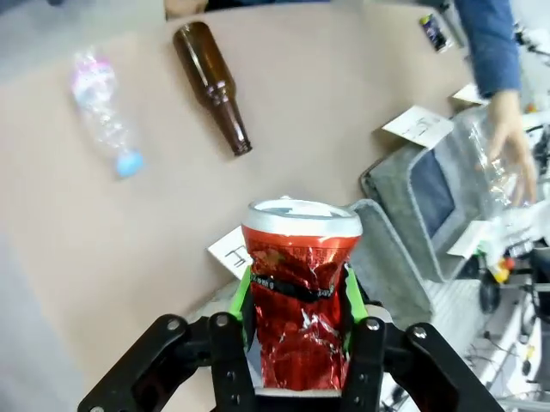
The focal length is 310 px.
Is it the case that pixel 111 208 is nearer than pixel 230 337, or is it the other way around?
pixel 230 337

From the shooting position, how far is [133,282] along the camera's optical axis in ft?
1.124

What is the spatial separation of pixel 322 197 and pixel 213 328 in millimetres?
389

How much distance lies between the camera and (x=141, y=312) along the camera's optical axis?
0.341 metres

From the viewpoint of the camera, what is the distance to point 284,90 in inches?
18.54

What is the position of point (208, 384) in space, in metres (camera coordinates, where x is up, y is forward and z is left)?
(-0.231, 0.362, 0.088)

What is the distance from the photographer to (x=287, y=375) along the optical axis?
0.403 ft

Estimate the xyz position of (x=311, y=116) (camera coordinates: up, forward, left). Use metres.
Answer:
(0.153, 0.488, -0.059)

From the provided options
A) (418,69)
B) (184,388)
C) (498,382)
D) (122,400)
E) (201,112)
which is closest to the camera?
(122,400)

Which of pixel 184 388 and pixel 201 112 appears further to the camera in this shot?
pixel 201 112

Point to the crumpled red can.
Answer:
(300, 318)

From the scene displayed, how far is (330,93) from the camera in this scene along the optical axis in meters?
0.514

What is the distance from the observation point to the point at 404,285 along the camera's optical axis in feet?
1.431

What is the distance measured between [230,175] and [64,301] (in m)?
0.271

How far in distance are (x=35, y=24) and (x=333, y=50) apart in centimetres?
150.0

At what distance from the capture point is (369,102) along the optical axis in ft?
1.822

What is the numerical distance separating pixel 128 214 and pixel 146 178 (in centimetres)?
4.9

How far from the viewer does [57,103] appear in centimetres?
31.7
